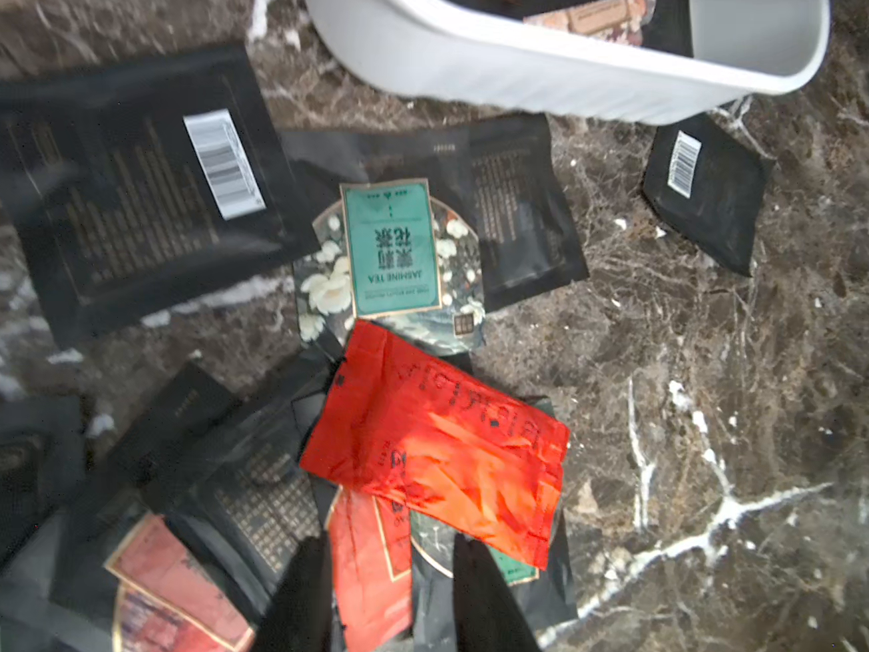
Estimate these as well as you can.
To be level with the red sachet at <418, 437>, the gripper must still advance 6.1 cm.
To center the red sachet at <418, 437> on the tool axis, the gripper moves 0.5 cm right and 2.4 cm down.
